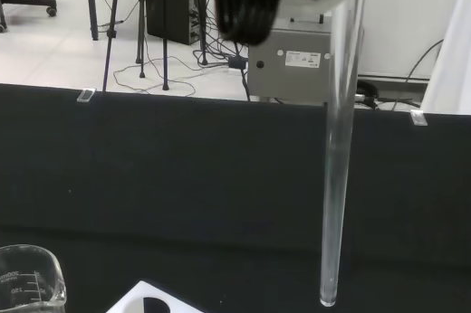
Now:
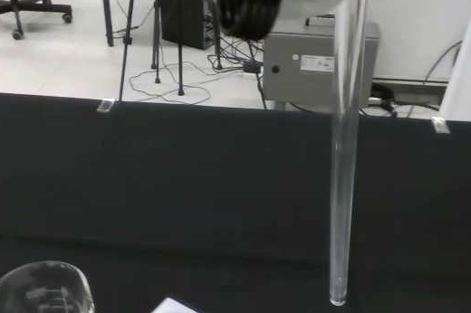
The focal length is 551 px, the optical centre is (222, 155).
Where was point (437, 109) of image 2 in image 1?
[419, 105]
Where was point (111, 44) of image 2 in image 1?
[96, 38]
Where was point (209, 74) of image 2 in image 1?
[194, 69]
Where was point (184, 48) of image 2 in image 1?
[169, 43]
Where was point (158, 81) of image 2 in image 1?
[142, 76]
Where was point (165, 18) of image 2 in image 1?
[150, 12]
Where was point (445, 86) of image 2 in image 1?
[426, 83]
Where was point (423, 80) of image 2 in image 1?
[406, 78]
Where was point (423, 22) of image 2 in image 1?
[406, 19]
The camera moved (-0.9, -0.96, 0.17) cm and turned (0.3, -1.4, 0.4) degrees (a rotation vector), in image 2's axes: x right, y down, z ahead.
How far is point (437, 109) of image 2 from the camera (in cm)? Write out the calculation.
In image 1: (419, 105)
Lens distortion: small
Without the rotation = (419, 105) rotated by (-0.3, 1.4, -0.4) degrees = (434, 106)
Shift in x = 434 − 437 = -3 px, too small to triangulate
Depth ≈ 255.6 cm
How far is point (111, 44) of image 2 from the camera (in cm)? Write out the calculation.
In image 1: (96, 38)
Lens distortion: small
Without the rotation = (96, 38) rotated by (-0.3, 1.4, -0.4) degrees = (109, 42)
Shift in x = 109 − 111 = -2 px, too small to triangulate
Depth ≈ 310.7 cm
